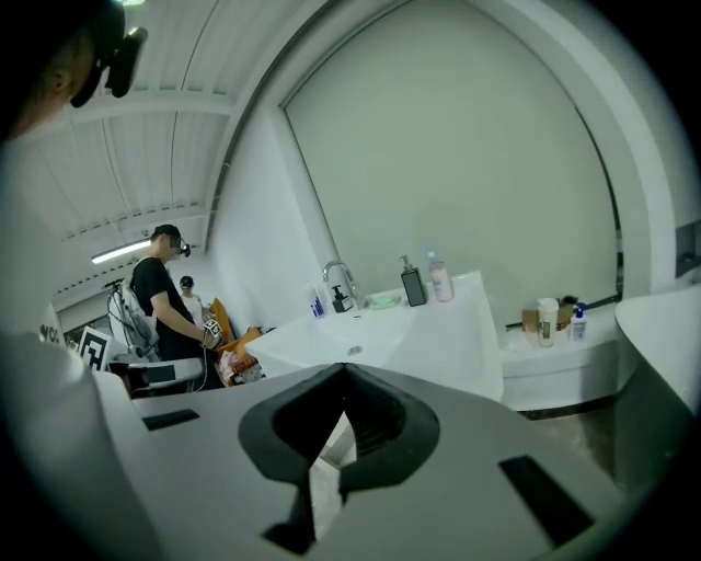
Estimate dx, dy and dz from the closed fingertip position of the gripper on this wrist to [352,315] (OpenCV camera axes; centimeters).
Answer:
(2.1, 10.0, 64.3)

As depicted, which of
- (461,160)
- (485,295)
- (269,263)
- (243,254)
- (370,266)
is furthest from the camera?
(243,254)

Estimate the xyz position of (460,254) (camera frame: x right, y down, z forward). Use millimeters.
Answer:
(527, -128, 692)

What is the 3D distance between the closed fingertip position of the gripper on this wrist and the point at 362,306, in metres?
0.67

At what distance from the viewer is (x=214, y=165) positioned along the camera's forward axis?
139.9 cm

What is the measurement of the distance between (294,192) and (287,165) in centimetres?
22.8

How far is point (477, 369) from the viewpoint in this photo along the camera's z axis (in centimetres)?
18.3

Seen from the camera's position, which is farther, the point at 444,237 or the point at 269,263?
the point at 269,263

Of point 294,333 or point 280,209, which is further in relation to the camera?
point 280,209

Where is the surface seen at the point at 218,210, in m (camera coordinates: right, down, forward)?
(-2.049, -1.114, 2.089)

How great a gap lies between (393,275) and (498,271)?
1.769 feet

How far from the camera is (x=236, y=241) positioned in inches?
71.11

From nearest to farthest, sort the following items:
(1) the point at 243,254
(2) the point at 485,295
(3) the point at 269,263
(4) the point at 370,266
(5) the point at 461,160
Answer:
1. (2) the point at 485,295
2. (5) the point at 461,160
3. (4) the point at 370,266
4. (3) the point at 269,263
5. (1) the point at 243,254

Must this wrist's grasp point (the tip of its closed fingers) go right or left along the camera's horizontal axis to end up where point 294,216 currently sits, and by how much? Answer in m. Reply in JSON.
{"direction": "left", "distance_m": 0.352}

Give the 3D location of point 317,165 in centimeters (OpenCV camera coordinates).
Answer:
(-22.2, -80.7, 100.7)

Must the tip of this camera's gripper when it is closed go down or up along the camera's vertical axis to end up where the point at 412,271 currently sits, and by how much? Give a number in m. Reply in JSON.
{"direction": "up", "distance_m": 0.090}

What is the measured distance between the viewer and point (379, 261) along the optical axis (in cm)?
95.9

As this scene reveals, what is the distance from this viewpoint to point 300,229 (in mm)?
1004

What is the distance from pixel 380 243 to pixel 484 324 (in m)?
0.72

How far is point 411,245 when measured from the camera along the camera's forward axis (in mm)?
823

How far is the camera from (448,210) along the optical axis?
665mm

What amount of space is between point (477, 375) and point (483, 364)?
0.078 ft

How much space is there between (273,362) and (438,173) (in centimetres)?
104.5

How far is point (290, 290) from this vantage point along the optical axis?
50.18 inches

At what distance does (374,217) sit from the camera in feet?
2.93

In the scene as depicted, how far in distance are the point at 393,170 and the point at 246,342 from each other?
2.13 metres
